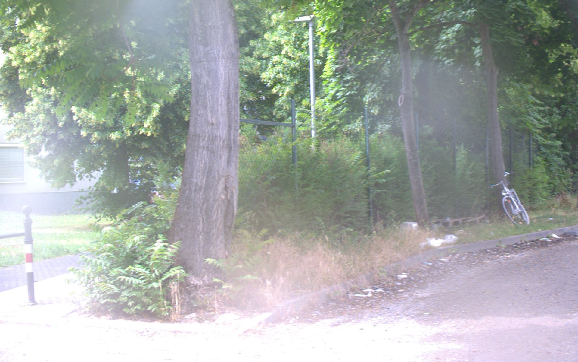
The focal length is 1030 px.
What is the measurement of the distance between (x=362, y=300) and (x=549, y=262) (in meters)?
4.21

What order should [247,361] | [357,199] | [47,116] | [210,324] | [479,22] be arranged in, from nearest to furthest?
[247,361] → [210,324] → [357,199] → [479,22] → [47,116]

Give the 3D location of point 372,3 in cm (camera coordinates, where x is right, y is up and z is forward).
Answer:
(125, 252, 1512)

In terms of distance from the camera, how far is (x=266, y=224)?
39.5ft

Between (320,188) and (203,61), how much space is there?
3764mm

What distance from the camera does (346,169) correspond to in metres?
14.2

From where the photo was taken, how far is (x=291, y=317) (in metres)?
9.36

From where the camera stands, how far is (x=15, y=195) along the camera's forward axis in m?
40.9

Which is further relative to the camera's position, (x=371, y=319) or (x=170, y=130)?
(x=170, y=130)

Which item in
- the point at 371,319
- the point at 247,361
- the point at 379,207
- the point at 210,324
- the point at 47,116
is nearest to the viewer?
the point at 247,361

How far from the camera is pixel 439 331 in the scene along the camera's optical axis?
352 inches

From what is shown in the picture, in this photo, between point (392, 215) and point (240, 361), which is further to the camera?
point (392, 215)

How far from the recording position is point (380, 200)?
15.5 metres

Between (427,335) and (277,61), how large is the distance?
710 inches

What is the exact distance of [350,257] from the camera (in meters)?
11.4

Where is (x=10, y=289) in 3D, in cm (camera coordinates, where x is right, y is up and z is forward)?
(-339, -136, 1263)

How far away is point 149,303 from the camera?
9.18 meters

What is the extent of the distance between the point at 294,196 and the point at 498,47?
7.88 meters

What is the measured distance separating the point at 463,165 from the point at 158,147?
7937 millimetres

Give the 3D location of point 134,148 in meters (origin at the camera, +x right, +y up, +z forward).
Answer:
(-4.04, 0.76, 27.31)

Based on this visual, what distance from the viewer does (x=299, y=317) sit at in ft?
30.8

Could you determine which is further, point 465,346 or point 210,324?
point 210,324

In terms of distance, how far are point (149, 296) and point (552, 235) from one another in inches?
392
